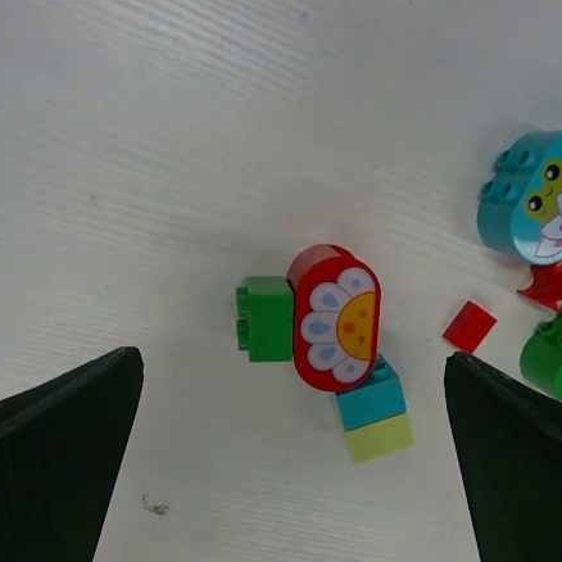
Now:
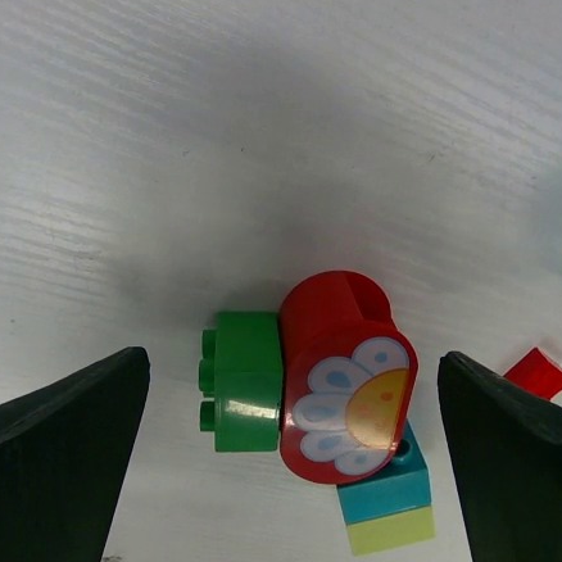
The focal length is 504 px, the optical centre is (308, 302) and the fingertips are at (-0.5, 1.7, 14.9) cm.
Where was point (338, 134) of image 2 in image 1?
[316, 153]
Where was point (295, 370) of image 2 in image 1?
[301, 296]
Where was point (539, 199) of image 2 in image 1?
[448, 190]
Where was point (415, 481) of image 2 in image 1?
[391, 389]
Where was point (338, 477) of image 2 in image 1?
[336, 385]
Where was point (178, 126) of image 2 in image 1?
[219, 151]
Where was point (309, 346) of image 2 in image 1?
[308, 277]
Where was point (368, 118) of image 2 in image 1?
[334, 143]
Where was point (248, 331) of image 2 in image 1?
[268, 283]
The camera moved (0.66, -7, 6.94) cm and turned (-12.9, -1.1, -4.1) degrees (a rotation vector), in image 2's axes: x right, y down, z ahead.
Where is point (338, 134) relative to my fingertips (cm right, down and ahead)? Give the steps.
Match in image 1: (316, 153)
Lens distortion: small
With the camera's turn undone = (316, 153) rotated by (12.9, 1.1, 4.1) degrees = (343, 20)
Disparity in y = 20 - 134 = -114 px
Pixels from centre = 20 - 302 = -282 px
Depth = (focal length * move down - pixels from centre * move ahead) / disparity = (504 * (-7) - (-282) * 6.94) / (-114) = (-3528 - (-1957.08)) / (-114) = -1570.92 / (-114) = 13.8 cm
Right of the camera = (x - centre x) * depth / focal length = (338 - 308) * 13.8 / 504 = 0.8 cm
Down from the camera = (y - centre y) * depth / focal length = (134 - 302) * 13.8 / 504 = -4.6 cm
From the fingertips = (right, down, depth) - fingertips = (0.8, -4.6, 13.8) - (-0.5, 1.7, 14.9) = (1.3, -6.3, -1.1) cm
Between the fingers? no
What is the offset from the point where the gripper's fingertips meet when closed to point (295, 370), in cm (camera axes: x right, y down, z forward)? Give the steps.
Match in image 1: (301, 296)
Lens distortion: small
With the camera's turn undone = (301, 296) rotated by (12.9, 1.1, 4.1) degrees = (315, 180)
Disparity in y = 180 - 370 = -190 px
Pixels from centre = 180 - 302 = -122 px
Depth = (focal length * move down - pixels from centre * move ahead) / disparity = (504 * (-7) - (-122) * 6.94) / (-190) = (-3528 - (-846.68)) / (-190) = -2681.32 / (-190) = 14.1 cm
Right of the camera = (x - centre x) * depth / focal length = (295 - 308) * 14.1 / 504 = -0.4 cm
Down from the camera = (y - centre y) * depth / focal length = (370 - 302) * 14.1 / 504 = 1.9 cm
From the fingertips = (right, down, depth) - fingertips = (-0.4, 1.9, 14.1) - (-0.5, 1.7, 14.9) = (0.1, 0.2, -0.8) cm
Between the fingers? yes
